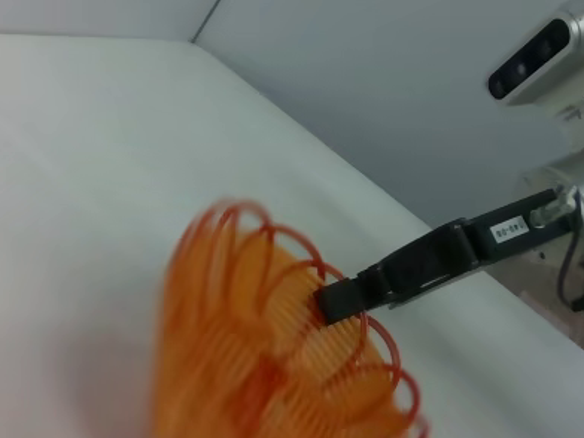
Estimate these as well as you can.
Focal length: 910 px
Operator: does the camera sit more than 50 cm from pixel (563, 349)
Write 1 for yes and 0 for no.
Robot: 1
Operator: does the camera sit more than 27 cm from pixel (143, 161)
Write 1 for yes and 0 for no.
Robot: 1
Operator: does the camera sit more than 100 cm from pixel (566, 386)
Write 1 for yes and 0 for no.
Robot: 0
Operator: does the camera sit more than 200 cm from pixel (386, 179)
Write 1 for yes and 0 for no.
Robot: 0
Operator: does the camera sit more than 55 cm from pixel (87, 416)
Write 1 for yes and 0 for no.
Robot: 0
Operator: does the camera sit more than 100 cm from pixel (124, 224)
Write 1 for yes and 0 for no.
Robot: 0
